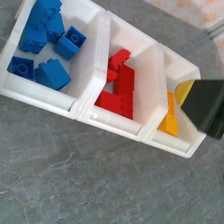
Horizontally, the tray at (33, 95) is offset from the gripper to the left.
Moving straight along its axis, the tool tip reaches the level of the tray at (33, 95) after 7.5 in.
